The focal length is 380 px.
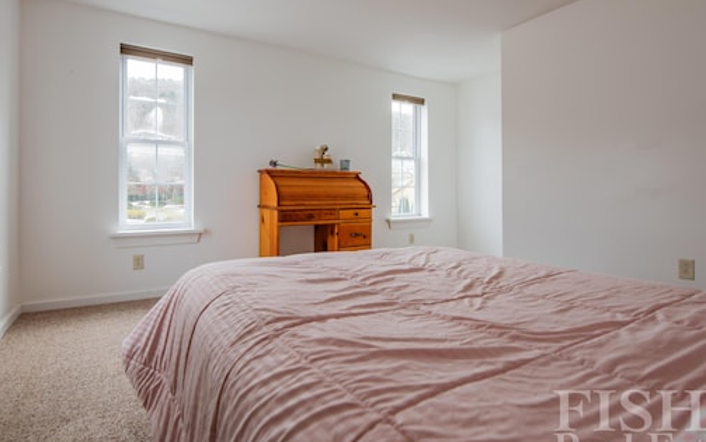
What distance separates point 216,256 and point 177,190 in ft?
2.35

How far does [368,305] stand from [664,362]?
0.62 metres

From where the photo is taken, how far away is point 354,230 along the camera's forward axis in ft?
12.7

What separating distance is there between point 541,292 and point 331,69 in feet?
11.9

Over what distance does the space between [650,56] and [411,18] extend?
1755 millimetres

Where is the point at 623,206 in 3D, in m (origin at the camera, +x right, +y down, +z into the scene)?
(1.95, -0.11, 2.84)

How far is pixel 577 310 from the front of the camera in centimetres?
105

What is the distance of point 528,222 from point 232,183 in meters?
2.75

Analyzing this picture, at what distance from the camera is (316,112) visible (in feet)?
13.5

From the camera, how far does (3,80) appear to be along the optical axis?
2.36m

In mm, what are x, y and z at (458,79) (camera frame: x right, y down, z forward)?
(1406, -1918, 5090)

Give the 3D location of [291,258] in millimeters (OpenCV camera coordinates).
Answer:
(-287, 170, 1743)

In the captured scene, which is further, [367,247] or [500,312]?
[367,247]

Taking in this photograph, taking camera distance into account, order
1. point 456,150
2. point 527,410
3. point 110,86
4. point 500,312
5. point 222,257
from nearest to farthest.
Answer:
1. point 527,410
2. point 500,312
3. point 110,86
4. point 222,257
5. point 456,150

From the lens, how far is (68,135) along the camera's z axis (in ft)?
9.54

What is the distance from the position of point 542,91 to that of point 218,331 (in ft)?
10.9

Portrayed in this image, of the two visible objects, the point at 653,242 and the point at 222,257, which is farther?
the point at 222,257

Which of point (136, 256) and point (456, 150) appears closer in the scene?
point (136, 256)

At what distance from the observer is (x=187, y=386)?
96cm

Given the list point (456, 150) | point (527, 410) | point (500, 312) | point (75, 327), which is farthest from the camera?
point (456, 150)

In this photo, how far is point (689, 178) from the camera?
2531 millimetres

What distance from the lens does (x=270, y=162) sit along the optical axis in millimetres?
3803

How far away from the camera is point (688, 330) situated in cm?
90
